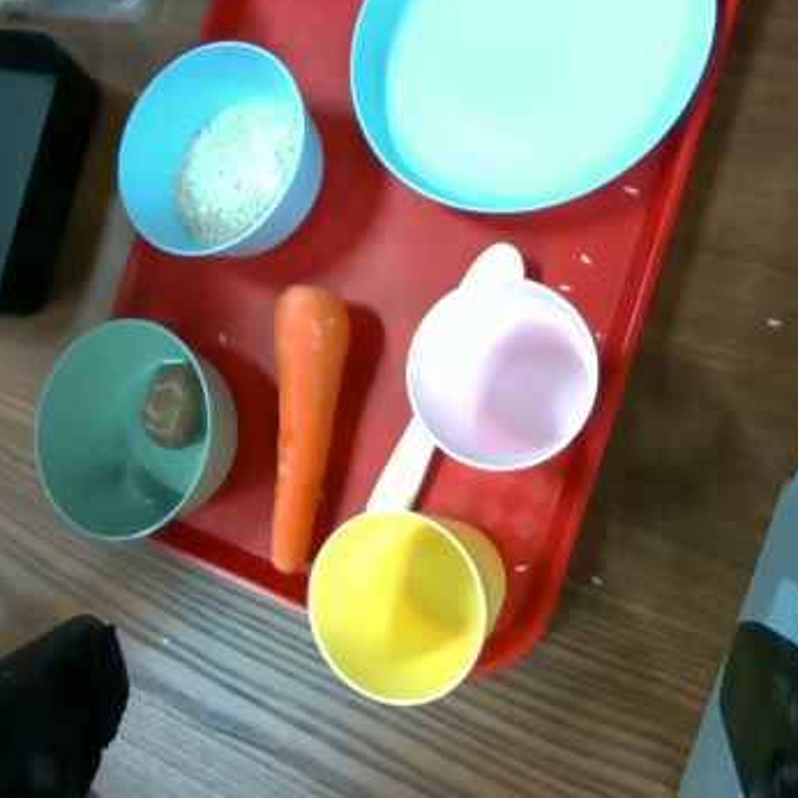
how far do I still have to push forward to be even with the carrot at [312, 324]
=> 0.282 metres
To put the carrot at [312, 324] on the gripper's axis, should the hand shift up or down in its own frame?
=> down
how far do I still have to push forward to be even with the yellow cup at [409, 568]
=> 0.222 metres
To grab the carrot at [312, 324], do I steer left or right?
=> left
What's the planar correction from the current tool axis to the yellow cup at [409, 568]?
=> left: 0.004 metres and down: 0.163 metres
